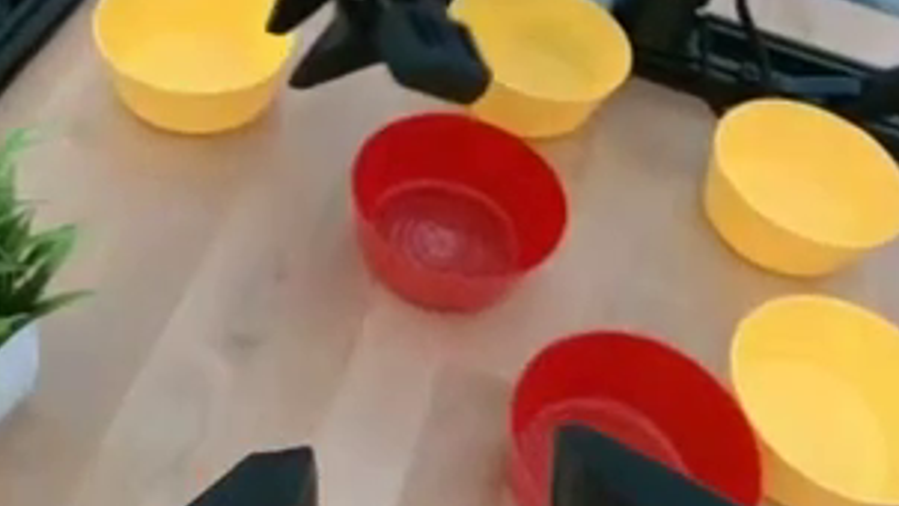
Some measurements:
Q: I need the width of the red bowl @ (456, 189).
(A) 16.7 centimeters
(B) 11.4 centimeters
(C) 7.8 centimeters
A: B
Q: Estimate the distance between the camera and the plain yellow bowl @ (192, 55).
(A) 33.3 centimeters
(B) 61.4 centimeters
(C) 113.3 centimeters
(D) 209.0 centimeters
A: B
